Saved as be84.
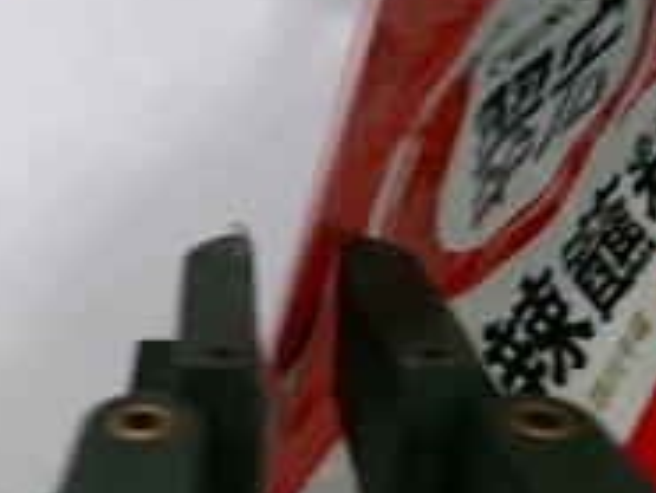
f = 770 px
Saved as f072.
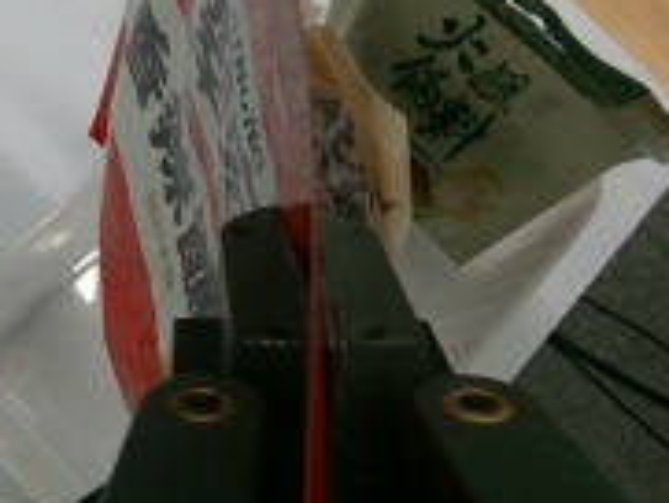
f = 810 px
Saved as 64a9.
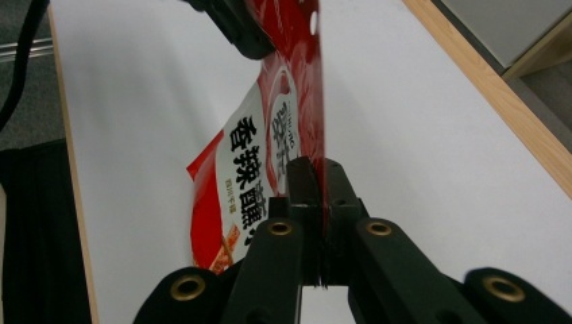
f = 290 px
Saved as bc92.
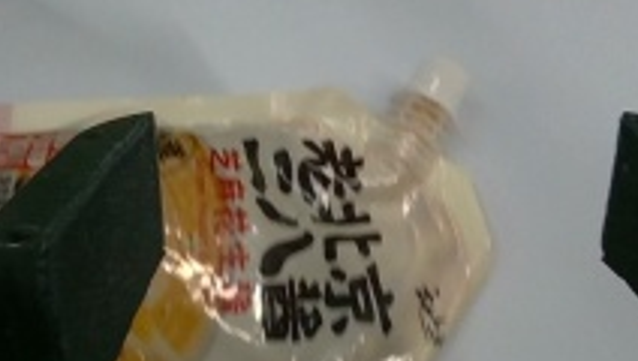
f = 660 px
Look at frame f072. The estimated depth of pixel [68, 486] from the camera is 315 mm.
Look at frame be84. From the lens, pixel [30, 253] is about 302 mm away.
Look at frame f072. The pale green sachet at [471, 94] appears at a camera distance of 311 mm.
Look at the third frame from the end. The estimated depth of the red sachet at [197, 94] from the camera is 139 mm.
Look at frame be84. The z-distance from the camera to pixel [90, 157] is 336 mm.
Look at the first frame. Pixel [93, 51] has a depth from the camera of 384 mm.
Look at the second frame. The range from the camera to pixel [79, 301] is 334 mm.
